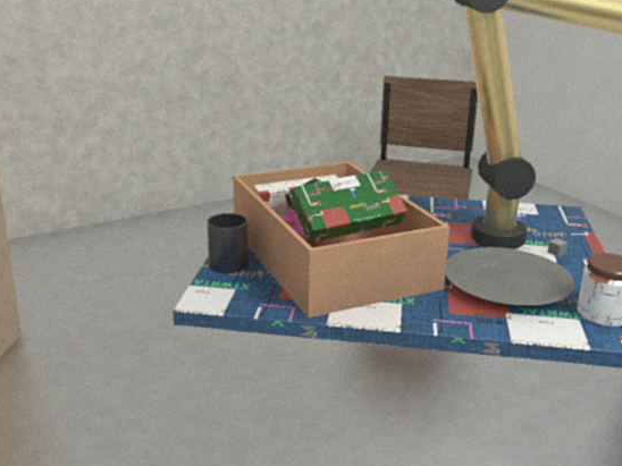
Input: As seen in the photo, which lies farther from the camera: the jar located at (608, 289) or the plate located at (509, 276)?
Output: the plate
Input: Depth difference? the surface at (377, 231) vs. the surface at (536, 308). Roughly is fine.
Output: 24 cm
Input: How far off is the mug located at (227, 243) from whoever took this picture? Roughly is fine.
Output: 130 cm
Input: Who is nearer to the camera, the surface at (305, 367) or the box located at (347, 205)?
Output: the box located at (347, 205)
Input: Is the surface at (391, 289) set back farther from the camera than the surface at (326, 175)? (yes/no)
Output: no
